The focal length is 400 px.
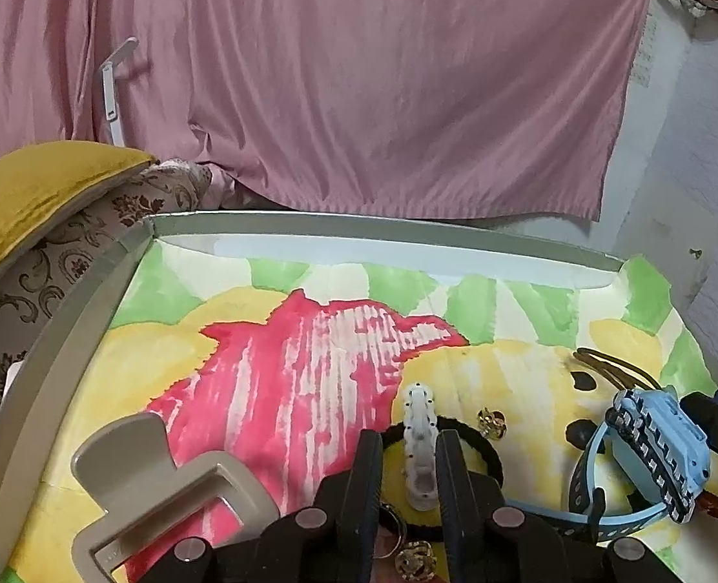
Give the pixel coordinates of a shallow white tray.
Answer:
(59, 345)

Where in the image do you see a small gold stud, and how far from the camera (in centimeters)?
(491, 422), 15.9 centimeters

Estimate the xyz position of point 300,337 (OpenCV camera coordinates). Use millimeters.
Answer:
(-29, 22, 194)

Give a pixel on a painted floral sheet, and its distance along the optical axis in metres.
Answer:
[260, 357], 0.181 metres

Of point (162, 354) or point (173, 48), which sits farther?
point (173, 48)

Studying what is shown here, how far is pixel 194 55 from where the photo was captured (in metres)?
0.914

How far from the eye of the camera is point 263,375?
17.2 centimetres

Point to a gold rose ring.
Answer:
[414, 562]

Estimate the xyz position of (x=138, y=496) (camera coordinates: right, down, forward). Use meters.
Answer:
(-0.064, 0.054, 0.088)

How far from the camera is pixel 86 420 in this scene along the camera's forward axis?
13.9 cm

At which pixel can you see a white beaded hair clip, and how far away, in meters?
(420, 442), 0.141 meters

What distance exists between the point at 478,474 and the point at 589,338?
0.581 feet

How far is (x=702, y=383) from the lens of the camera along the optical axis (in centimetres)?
16.7

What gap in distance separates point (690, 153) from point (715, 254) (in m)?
0.354

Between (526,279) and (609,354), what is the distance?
0.080 m

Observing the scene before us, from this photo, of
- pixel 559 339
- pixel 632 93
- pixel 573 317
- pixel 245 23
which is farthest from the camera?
pixel 632 93

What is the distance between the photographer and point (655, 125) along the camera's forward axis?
1001 millimetres

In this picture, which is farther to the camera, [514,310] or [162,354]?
[514,310]

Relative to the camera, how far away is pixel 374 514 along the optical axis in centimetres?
7.8

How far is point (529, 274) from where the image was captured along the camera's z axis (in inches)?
10.32

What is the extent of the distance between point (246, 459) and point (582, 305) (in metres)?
0.237

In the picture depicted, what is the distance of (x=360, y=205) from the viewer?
3.974ft
